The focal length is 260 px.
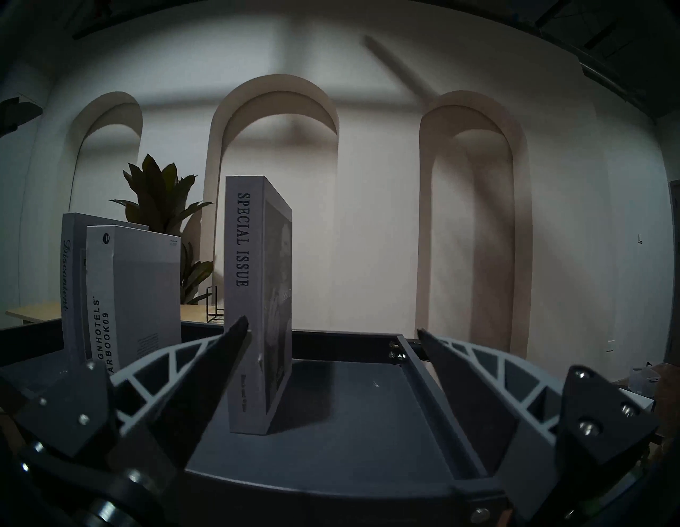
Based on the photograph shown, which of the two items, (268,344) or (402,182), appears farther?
(402,182)

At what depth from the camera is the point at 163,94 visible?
1474 mm

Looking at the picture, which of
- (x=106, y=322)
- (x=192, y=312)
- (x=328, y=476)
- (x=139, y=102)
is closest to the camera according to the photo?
(x=328, y=476)

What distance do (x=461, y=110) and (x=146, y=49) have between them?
2.38 metres

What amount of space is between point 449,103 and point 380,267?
1283 millimetres

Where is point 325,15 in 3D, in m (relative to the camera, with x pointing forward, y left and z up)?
(1.524, 0.075, 1.723)

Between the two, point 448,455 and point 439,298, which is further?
point 439,298

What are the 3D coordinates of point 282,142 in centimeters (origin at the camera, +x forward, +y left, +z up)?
(169.1, 36.1, 81.3)

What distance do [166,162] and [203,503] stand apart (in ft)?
5.98

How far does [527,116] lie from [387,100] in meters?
1.03

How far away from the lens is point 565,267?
1.55 meters

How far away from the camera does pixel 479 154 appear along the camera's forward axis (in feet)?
5.71

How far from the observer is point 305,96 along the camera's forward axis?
1697 millimetres

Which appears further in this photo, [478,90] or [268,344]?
[478,90]

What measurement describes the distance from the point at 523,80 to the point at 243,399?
248.4 centimetres

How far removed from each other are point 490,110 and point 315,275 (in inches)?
67.22

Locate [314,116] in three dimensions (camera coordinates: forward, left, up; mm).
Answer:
(1699, 152, 1001)

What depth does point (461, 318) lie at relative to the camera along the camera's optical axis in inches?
67.56

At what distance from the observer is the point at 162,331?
367 millimetres

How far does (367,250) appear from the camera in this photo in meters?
1.51

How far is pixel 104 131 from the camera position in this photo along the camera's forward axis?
162.6 centimetres

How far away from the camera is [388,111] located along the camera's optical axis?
1.53 metres

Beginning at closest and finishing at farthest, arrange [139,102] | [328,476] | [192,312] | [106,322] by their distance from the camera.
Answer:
[328,476], [106,322], [192,312], [139,102]
